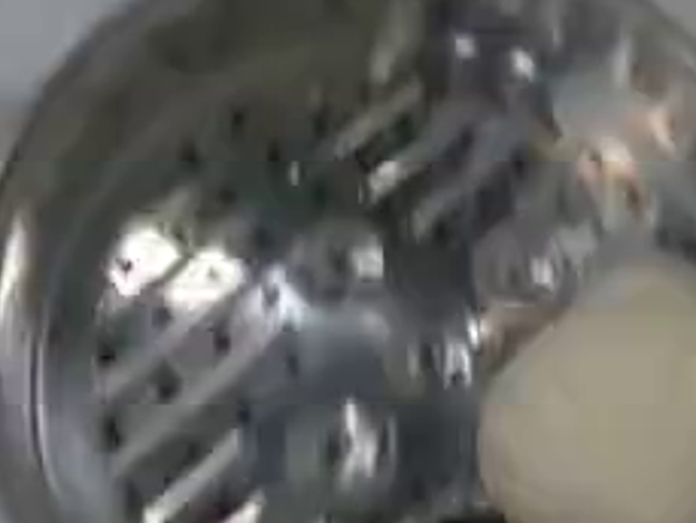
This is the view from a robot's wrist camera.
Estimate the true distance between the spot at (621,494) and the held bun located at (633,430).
approximately 1.3cm
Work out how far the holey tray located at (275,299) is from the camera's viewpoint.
approximately 36.8cm
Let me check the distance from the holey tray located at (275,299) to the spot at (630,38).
approximately 17.2cm
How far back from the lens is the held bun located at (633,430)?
approximately 18.9cm
